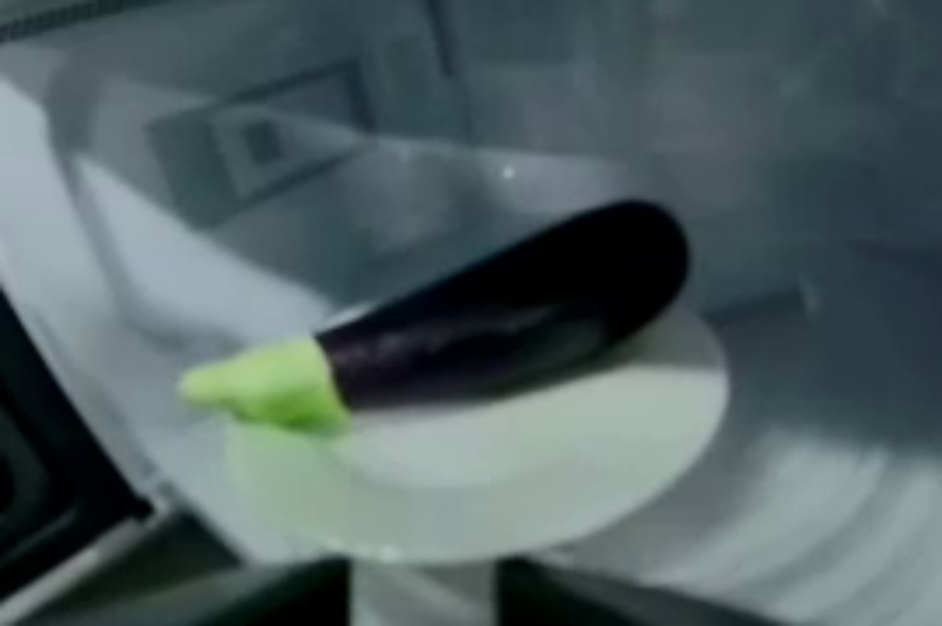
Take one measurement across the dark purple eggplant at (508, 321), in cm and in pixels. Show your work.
Physical size ≈ 13.6 cm
Edge pixels: (263, 422), (688, 248)
Size in the image = sqrt((688 - 263)^2 + (422 - 248)^2) = 459 px
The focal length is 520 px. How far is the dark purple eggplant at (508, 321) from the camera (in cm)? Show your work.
Depth = focal length * physical size / size in the image = 520 * 13.6 / 459 = 15.4 cm
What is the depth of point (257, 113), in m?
0.236
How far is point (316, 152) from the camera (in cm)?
26.8
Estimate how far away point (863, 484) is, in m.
0.109
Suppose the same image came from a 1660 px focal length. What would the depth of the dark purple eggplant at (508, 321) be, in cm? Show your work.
Depth = focal length * physical size / size in the image = 1660 * 13.6 / 459 = 49.2 cm
